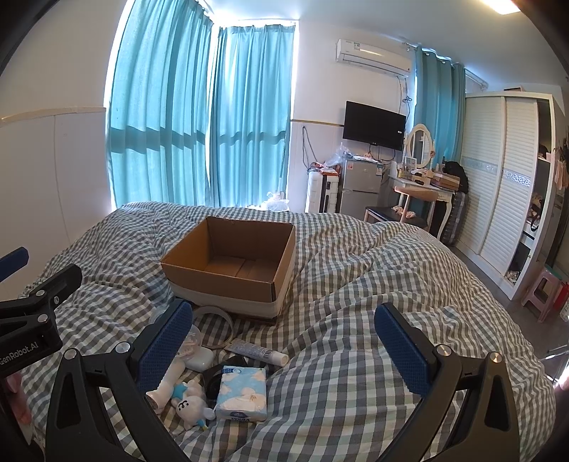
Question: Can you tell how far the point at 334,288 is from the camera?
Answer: 44 cm from the camera.

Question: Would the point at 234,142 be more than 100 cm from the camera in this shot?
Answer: Yes

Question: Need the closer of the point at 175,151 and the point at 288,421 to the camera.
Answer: The closer one is the point at 288,421.

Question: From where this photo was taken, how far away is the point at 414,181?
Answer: It's roughly 200 cm from the lens.

